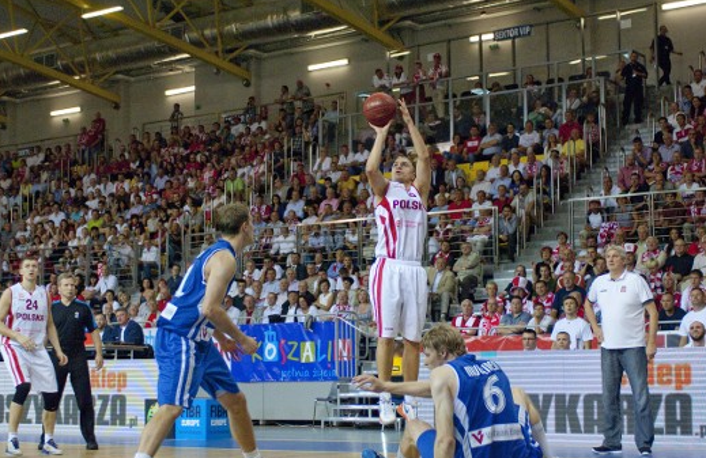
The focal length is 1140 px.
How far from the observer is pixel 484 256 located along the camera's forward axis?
1937 cm

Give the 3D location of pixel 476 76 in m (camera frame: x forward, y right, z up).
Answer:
(25.81, 2.80, 3.44)

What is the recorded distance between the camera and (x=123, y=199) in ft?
94.6

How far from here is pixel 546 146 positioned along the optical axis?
2148 cm

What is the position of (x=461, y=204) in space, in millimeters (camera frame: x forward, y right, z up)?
(20108, 1921, 432)

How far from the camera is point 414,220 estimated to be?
803 cm

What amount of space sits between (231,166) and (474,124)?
6.36 m

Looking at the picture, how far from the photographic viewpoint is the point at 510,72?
27529 mm

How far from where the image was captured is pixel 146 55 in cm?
3229

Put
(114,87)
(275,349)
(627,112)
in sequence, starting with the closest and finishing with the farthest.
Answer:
(275,349) → (627,112) → (114,87)

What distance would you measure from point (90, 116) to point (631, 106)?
19.7m

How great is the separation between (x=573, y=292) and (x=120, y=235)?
13012mm

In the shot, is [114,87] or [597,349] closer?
[597,349]

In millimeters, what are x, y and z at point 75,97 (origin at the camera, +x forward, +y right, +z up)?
(37203, -9025, 4290)

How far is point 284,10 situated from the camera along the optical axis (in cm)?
2936

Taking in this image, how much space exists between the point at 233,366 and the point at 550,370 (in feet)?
21.2

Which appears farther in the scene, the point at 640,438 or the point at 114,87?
the point at 114,87

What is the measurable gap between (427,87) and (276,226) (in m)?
6.65

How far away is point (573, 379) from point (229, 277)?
20.8 ft

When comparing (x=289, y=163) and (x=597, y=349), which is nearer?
(x=597, y=349)

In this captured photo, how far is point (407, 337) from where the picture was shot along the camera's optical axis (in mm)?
7884

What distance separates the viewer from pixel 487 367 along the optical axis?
6.41m

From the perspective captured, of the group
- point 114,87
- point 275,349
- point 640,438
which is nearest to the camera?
point 640,438
